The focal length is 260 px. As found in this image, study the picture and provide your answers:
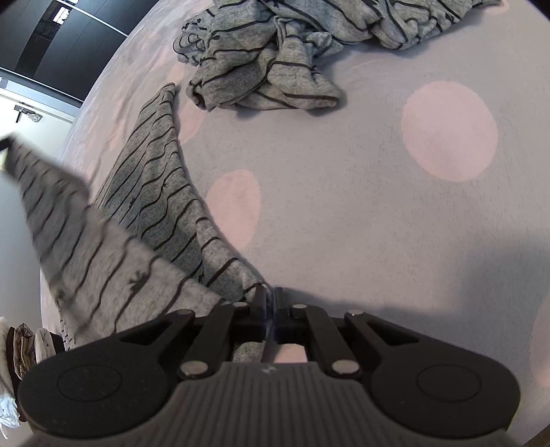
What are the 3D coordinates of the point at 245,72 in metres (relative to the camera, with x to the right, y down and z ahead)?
(-0.022, -0.133, 0.185)

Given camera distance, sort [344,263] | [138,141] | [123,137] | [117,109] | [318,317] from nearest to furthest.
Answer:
[318,317], [344,263], [138,141], [123,137], [117,109]

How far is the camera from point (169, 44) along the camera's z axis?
0.409 m

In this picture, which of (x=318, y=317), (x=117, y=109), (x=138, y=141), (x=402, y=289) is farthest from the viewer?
(x=117, y=109)

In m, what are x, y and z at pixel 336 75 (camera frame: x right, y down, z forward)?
(0.051, -0.125, 0.175)

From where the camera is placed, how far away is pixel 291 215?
176mm

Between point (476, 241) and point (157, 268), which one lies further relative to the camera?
point (157, 268)

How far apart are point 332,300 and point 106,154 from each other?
0.520m

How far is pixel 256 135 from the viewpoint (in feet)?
0.682

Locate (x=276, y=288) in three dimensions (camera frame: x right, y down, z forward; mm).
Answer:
(3, 35, 159)

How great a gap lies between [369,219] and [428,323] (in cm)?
7.1

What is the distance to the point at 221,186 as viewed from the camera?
21.8 cm

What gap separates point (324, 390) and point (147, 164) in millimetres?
308

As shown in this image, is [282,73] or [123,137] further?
[123,137]

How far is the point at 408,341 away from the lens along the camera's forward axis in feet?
0.218

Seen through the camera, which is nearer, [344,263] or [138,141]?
[344,263]

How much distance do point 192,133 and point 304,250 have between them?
19.1cm

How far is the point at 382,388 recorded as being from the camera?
0.047 meters

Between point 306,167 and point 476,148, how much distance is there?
11.8 centimetres

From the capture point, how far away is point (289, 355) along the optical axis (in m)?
0.148

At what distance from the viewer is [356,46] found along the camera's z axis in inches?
6.63

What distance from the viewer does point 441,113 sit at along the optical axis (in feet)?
0.416

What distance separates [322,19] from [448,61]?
0.102 m
